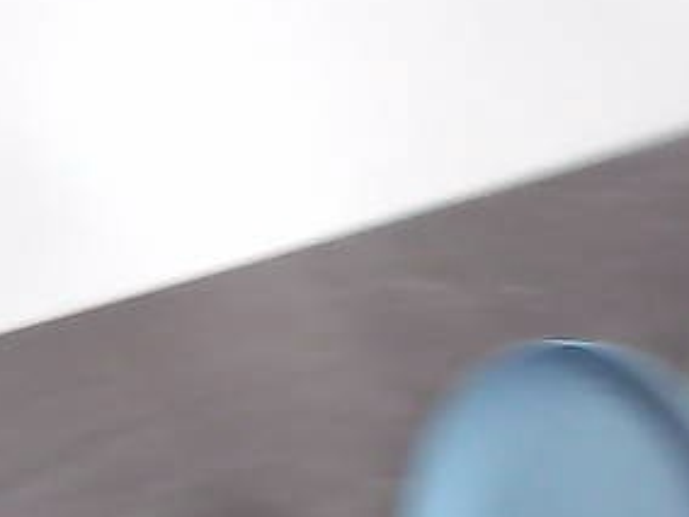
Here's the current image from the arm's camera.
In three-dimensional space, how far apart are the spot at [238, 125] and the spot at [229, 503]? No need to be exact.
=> 294 millimetres
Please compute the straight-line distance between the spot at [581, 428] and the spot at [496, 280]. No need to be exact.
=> 330 millimetres
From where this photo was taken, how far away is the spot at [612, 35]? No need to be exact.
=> 920 millimetres
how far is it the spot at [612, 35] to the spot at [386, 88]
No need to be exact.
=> 190 millimetres
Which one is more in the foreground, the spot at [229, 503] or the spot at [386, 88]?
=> the spot at [229, 503]
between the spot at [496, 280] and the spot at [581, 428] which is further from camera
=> the spot at [496, 280]
